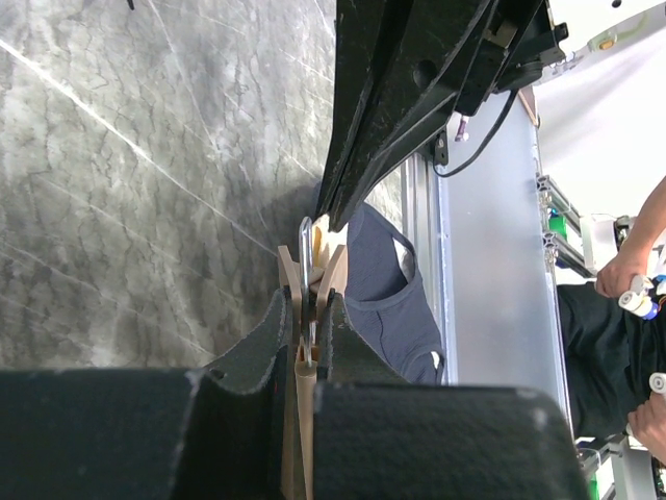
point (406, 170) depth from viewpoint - 42.8 cm
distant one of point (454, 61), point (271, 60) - point (271, 60)
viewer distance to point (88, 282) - 18.9 cm
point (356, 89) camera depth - 14.5 cm
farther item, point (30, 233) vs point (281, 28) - point (281, 28)
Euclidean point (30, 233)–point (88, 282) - 3.1 cm
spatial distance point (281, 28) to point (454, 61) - 21.1 cm
